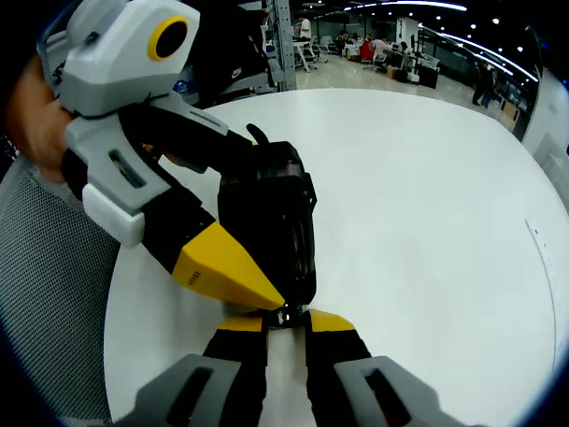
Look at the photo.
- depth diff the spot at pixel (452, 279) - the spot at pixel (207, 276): 47mm
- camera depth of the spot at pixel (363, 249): 147mm
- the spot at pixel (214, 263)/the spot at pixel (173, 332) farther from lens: the spot at pixel (173, 332)
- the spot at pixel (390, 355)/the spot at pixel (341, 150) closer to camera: the spot at pixel (390, 355)
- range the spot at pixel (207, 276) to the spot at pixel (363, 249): 122mm
